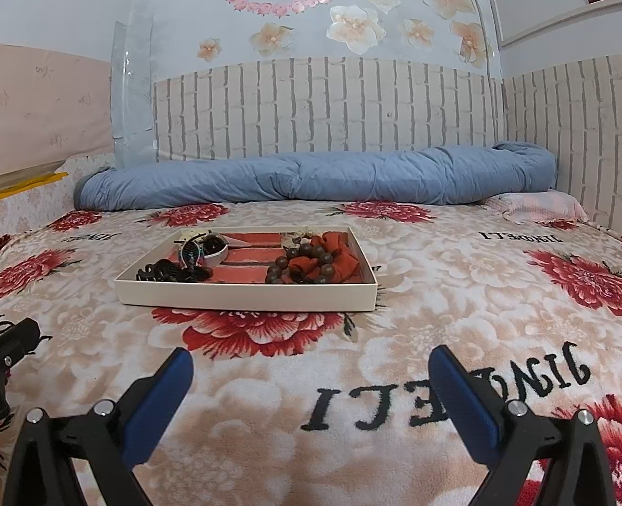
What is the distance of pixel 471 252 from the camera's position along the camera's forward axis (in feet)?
1.54

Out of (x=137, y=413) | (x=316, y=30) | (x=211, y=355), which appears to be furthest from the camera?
(x=316, y=30)

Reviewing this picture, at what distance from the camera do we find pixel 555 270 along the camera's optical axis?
379 mm

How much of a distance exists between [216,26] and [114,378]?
1.55m

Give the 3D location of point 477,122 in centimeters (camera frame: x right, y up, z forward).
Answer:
(84.1, 66.9, 116.6)

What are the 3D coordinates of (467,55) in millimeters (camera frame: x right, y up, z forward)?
(797, 1017, 1040)

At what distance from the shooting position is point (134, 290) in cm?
30.7

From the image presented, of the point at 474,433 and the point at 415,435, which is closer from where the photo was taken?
the point at 474,433

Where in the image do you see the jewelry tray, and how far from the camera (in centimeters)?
(247, 294), 30.7 centimeters

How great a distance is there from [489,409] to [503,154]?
3.532ft

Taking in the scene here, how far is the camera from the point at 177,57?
111.0cm

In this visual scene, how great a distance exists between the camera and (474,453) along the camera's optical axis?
0.06 m

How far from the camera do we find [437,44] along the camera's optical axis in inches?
40.96

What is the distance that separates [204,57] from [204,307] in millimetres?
1382

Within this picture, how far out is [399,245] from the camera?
498mm

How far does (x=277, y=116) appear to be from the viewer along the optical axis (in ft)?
4.03

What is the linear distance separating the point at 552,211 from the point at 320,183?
0.81m

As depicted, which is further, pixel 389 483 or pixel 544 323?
pixel 544 323
